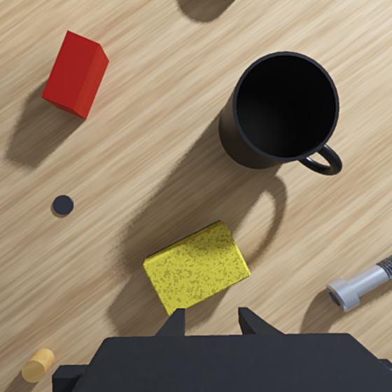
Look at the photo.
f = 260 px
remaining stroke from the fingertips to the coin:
133 millimeters
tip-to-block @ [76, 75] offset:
left 119 millimeters, up 178 millimeters and forward 100 millimeters
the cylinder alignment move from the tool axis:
left 164 millimeters and down 103 millimeters
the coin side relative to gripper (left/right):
left
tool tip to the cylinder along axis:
118 millimeters
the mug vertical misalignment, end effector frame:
up 155 millimeters
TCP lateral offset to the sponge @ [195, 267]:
left 8 millimeters
